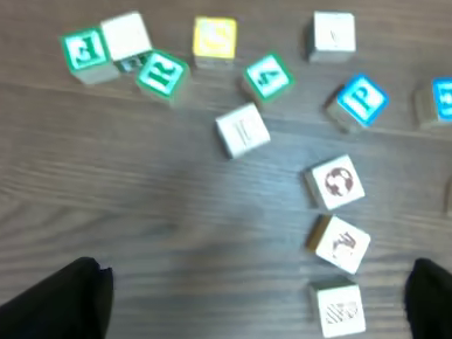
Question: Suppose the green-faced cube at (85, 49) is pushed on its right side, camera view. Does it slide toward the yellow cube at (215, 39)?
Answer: No.

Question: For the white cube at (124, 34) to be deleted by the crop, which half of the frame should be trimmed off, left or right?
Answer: Left.

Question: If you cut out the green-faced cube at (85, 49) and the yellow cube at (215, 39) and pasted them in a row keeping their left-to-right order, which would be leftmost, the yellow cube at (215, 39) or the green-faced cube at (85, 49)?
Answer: The green-faced cube.

